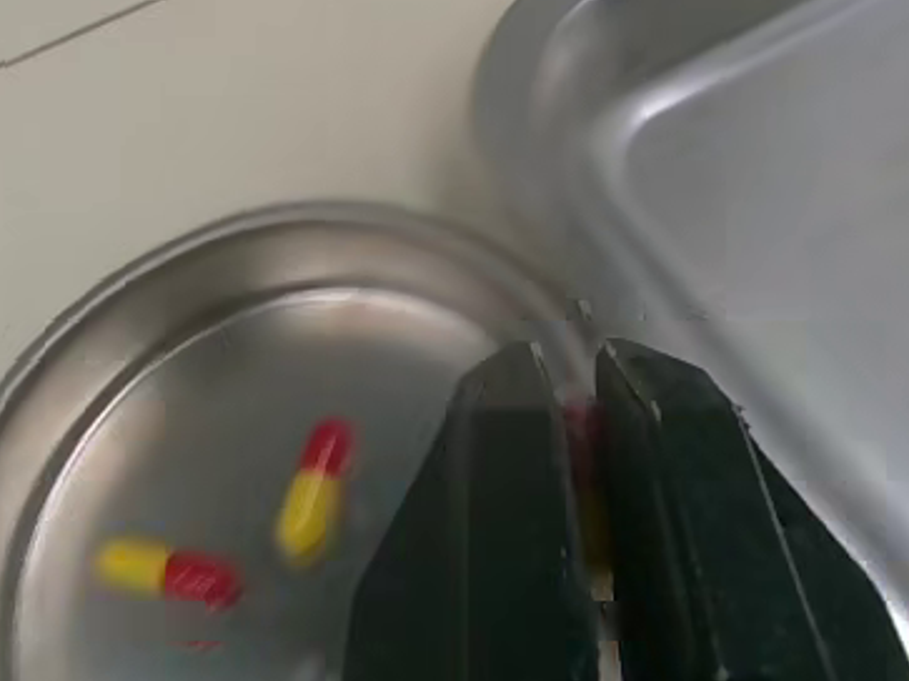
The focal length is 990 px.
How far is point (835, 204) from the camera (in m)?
0.201
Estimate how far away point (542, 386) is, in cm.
8.4
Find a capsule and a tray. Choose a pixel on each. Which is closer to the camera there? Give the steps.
Capsule: pixel (311, 512), depth: about 15.8 cm
Tray: pixel (845, 143), depth: about 21.0 cm
Comparison: 15.8 < 21.0
Answer: capsule
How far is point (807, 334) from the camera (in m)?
0.186
